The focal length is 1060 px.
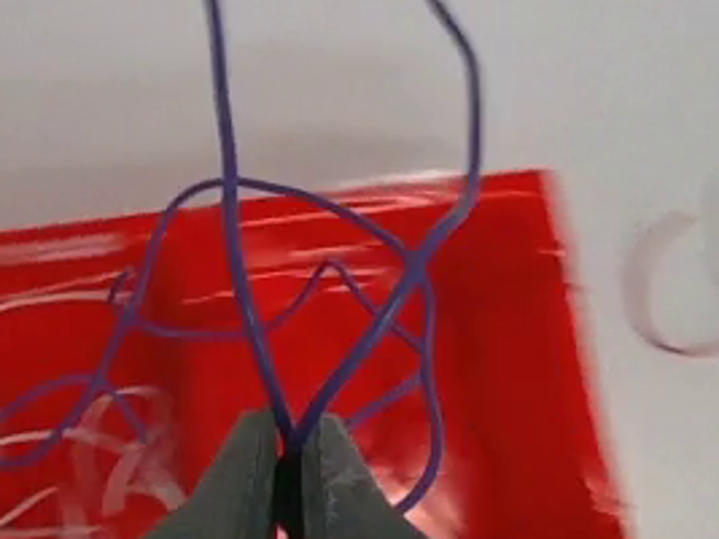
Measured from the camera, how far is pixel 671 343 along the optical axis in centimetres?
44.2

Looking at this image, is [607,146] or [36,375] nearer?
[36,375]

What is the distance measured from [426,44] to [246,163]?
0.303 ft

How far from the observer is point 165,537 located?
9.5cm

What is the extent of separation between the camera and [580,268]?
439 mm

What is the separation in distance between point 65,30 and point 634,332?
0.26 metres

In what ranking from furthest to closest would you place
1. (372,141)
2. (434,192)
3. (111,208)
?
(372,141), (111,208), (434,192)

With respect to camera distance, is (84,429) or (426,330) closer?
(84,429)

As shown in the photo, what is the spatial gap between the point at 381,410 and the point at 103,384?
10.4cm

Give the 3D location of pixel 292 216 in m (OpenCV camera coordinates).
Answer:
(-0.022, -0.016, 0.336)

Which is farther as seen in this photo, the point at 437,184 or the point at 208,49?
the point at 208,49

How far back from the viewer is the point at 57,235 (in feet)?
1.03

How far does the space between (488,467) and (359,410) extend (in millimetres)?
54

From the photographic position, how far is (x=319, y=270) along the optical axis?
405 mm

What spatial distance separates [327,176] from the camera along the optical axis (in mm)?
422

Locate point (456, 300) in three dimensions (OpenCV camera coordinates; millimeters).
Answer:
(36, 12, 404)

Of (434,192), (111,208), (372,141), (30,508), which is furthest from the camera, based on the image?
(372,141)

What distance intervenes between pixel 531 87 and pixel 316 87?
9.2cm

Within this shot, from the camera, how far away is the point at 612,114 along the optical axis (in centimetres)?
45.6

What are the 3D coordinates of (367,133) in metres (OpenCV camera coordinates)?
(0.003, -0.054, 0.429)

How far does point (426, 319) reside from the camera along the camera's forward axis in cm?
41.1

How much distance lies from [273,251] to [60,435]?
102 millimetres

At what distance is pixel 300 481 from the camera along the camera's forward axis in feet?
0.38
